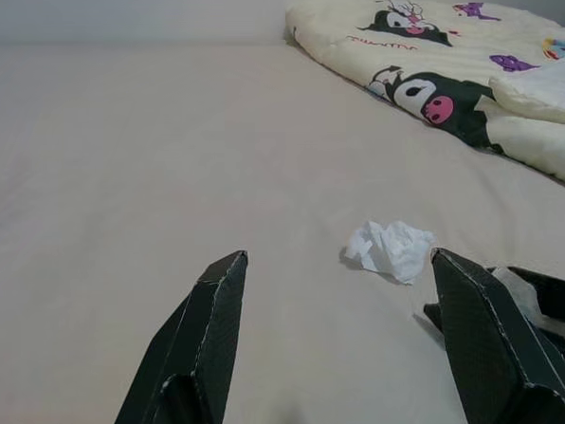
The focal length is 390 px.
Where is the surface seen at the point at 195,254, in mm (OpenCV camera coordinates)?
(-64, 31, 283)

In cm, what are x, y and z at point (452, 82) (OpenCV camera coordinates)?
(26.6, -20.1, 58.6)

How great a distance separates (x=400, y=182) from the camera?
0.413 m

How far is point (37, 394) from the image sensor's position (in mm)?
188

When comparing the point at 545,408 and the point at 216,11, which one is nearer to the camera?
the point at 545,408

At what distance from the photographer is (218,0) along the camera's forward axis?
2.777ft

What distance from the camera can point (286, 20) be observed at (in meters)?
0.900

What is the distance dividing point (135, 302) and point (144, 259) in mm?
42

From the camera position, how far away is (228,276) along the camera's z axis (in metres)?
0.095

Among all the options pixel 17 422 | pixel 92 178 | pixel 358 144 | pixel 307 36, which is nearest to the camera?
pixel 17 422

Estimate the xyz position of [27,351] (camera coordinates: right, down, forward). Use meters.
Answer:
(-0.139, 0.076, 0.208)

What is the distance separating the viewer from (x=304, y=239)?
30.9cm

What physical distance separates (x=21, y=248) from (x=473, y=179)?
444 millimetres

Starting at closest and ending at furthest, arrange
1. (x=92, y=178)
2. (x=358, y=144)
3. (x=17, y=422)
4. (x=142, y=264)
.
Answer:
(x=17, y=422) < (x=142, y=264) < (x=92, y=178) < (x=358, y=144)

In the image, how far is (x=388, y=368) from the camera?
21.5cm

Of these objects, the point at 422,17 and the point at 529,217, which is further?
the point at 422,17

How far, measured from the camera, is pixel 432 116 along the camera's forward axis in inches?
22.34

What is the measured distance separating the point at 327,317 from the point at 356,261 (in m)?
0.065

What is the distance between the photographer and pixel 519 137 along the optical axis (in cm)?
47.8

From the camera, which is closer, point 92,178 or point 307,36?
point 92,178

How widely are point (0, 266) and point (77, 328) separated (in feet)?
0.301

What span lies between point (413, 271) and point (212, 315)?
23.2cm

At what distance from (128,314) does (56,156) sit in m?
0.248
